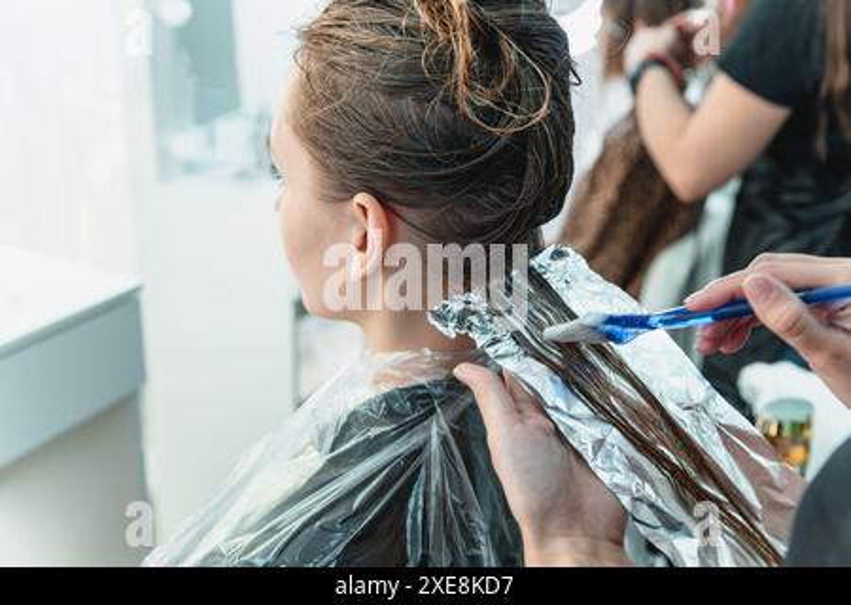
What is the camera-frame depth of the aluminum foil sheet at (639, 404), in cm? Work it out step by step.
Edges: (526, 284), (781, 558)
Actual size across the view ≈ 29.0 cm
Size in the image = sqrt((781 - 526)^2 + (558 - 284)^2) = 374 px
Focal length ≈ 1040 px
Distance = focal length * actual size / size in the image = 1040 * 29.0 / 374 = 80.6 cm
